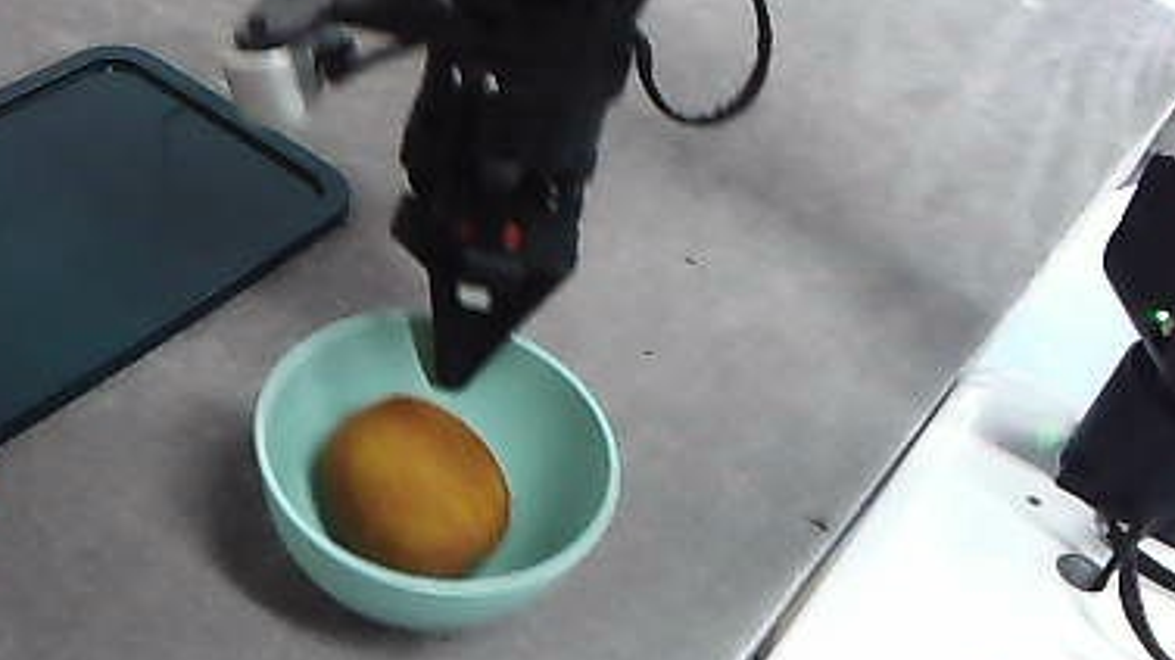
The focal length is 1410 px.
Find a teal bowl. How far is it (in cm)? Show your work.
Pixel: (525, 406)
Edges: (255, 437), (608, 516)
Size in the image = √((608 - 255)² + (516 - 437)²) = 362 px
True size ≈ 12.0 cm
Distance from the camera = focal length × true size / size in the image = 1410 × 12.0 / 362 = 46.7 cm
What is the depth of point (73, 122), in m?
0.653
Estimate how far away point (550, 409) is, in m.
0.505
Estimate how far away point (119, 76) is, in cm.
68.5
